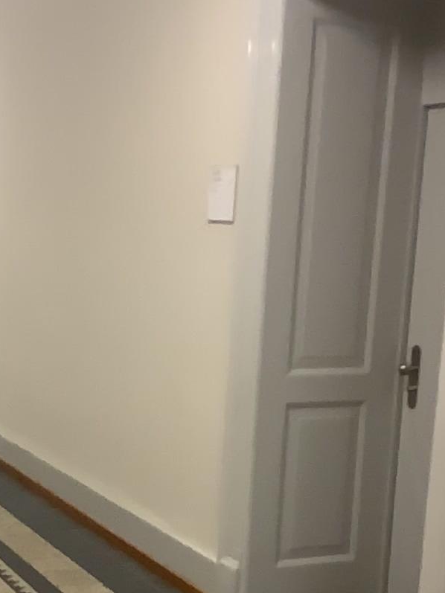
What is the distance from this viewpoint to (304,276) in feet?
14.6

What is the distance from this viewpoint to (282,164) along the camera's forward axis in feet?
14.3

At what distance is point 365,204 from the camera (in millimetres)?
4556

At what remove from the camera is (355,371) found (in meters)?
4.59

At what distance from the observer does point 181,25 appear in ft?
16.1

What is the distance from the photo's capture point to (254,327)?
14.4 feet
